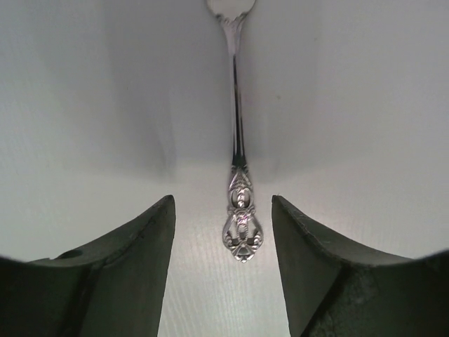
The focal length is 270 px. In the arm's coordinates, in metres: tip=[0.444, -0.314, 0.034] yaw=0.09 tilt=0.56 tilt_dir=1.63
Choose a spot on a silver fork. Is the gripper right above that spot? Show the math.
Silver fork: at (242, 229)
Where the gripper would land: (222, 192)
Error right in the image ≈ 0.012 m
Error up in the image ≈ -0.026 m
Image right, in the arm's axes = (cos(yaw), sin(yaw)) = (cos(0.09), sin(0.09)) = (0.996, 0.090)
Image up, in the arm's axes = (-sin(yaw), cos(yaw)) = (-0.090, 0.996)
Move = error right · image right + error up · image up = 0.012 · (0.996, 0.090) + (-0.026) · (-0.090, 0.996) = (0.014, -0.025) m
Goal = tip + move = (0.444, -0.314) + (0.014, -0.025) = (0.458, -0.339) m
Distance to move = √(0.014² + (-0.025)²) = 0.029 m
Lined up (within 0.02 m)? 0.029 ≥ 0.02, so no
